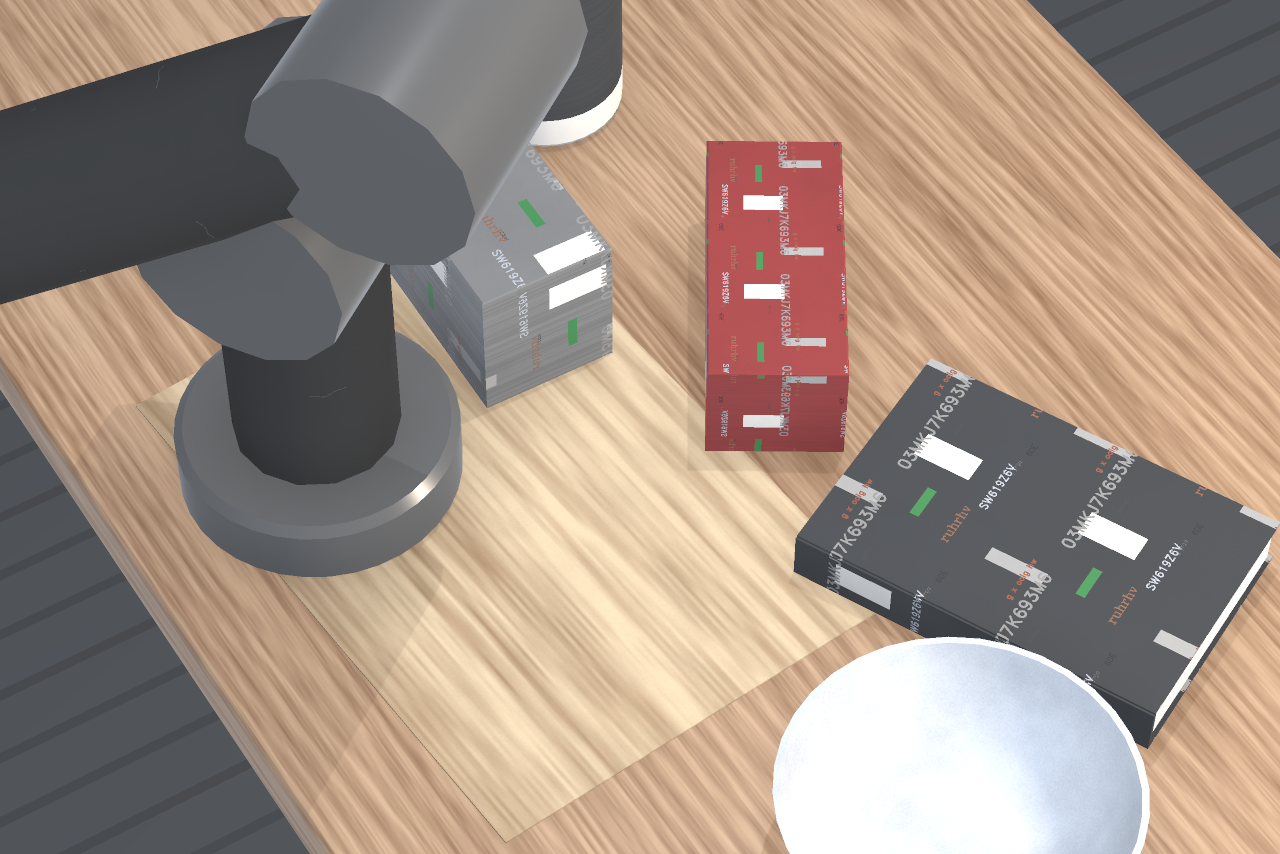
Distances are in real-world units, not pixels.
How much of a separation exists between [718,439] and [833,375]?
0.067 meters

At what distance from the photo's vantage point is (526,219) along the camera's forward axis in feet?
5.298

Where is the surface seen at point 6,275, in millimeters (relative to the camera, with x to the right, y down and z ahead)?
(-246, -59, 1424)

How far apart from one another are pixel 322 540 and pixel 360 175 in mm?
241

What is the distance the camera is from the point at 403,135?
1336mm

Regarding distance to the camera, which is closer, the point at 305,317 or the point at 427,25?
the point at 427,25

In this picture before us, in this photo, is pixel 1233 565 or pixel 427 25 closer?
pixel 427 25

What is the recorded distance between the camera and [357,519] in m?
1.557

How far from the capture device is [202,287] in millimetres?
1460

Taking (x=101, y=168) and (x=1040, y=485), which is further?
(x=1040, y=485)

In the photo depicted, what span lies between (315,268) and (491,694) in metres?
0.223

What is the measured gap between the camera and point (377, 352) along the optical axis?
152.7cm

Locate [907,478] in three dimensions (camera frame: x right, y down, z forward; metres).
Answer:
(0.116, 0.022, 1.584)

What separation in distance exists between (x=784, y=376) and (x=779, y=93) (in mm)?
228

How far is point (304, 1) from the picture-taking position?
5.914 feet

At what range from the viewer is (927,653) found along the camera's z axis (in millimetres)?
1506

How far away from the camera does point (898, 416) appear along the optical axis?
1.606 m
